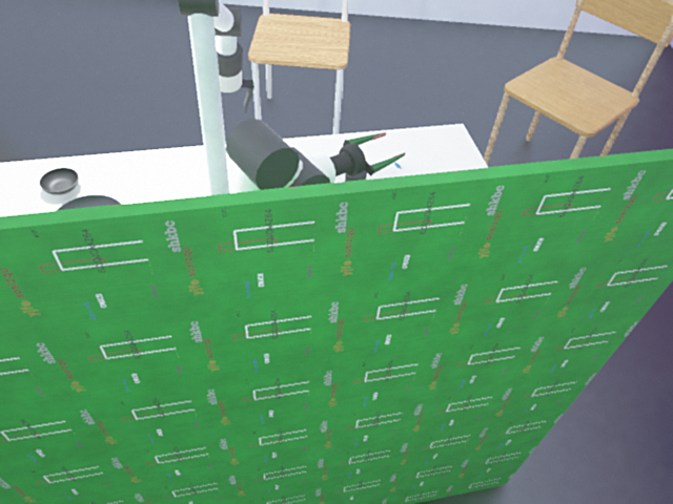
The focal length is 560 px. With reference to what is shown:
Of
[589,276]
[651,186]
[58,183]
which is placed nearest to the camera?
[651,186]

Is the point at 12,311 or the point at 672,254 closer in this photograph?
the point at 12,311

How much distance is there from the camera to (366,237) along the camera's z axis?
0.715m

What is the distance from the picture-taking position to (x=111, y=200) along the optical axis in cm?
136.9

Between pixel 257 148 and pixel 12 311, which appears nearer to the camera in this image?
pixel 12 311

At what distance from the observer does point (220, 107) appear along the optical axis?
3.620 feet

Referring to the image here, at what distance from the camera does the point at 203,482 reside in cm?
121.9

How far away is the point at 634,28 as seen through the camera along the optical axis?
7.452 feet

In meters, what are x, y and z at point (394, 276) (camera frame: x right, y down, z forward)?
(0.083, 0.035, 0.791)

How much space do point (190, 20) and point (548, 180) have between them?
0.677m

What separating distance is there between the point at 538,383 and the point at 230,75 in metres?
0.964

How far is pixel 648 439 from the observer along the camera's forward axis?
73.43 inches

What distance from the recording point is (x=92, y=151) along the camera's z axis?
2674 mm

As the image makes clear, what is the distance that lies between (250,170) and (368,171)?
0.983 ft

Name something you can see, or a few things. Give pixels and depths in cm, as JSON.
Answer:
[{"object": "bowl", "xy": [59, 181], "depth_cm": 144.0}]

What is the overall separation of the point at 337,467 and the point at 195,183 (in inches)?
31.43

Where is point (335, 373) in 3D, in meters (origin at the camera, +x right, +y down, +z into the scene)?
(-0.001, 0.210, 0.970)

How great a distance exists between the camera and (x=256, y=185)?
978mm
